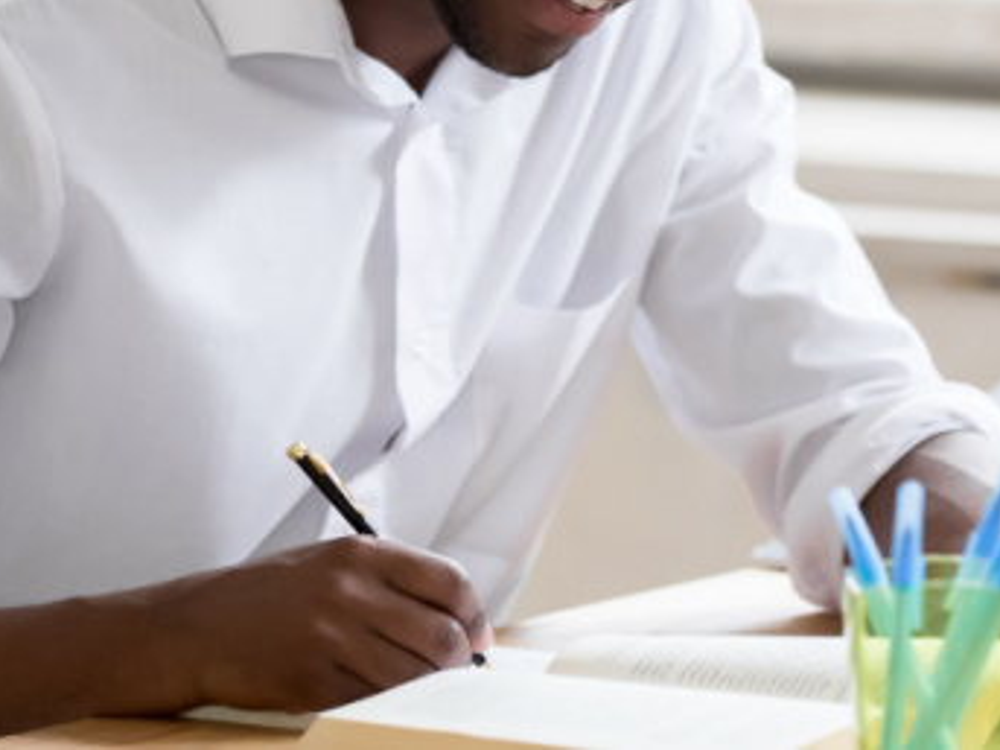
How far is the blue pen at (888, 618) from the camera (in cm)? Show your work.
Edges: (897, 493), (901, 749)
Real size across the line of sight ≈ 8.8 cm
Apparent size = √((901 - 897)² + (749 - 493)²) = 256 px
Focal length ≈ 6370 px
Depth = focal length × real size / apparent size = 6370 × 8.8 / 256 = 219.0 cm
